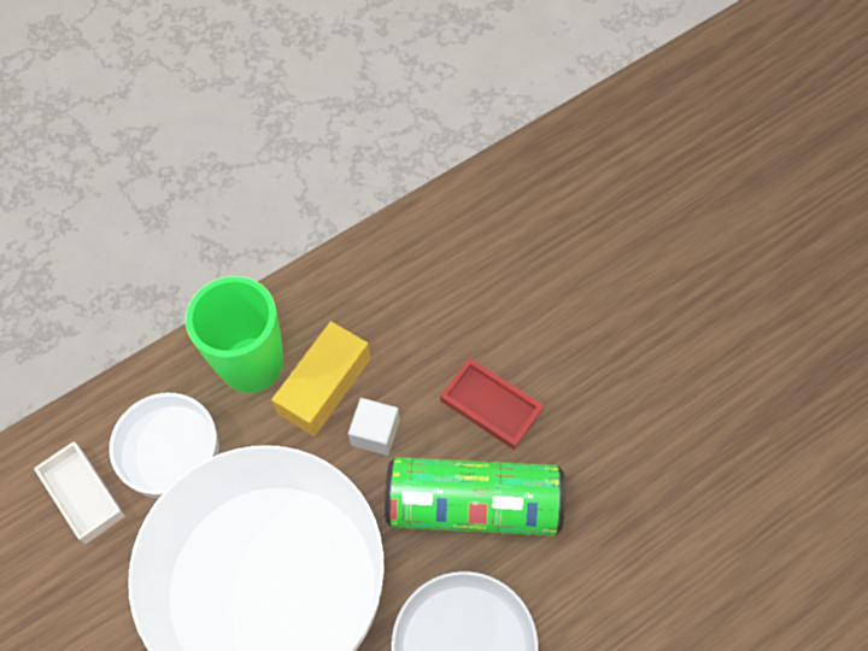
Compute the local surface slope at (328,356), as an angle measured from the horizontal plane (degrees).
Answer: 0 degrees
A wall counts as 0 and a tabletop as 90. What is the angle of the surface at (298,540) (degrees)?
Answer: 90 degrees
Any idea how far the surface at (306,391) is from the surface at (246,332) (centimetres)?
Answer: 8.6 cm
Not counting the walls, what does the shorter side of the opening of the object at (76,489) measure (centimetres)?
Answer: 3.3 cm
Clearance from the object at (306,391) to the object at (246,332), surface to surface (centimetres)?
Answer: 1.5 cm
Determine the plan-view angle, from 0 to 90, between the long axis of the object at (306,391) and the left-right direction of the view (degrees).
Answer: 57 degrees
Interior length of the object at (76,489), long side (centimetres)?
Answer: 6.8 cm
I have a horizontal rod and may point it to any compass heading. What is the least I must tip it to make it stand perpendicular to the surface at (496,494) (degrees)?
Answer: 78 degrees
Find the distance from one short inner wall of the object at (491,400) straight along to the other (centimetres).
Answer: 6.6 cm
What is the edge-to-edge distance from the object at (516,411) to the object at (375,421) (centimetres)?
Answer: 3.7 cm
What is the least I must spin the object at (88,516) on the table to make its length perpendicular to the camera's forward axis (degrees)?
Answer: 52 degrees
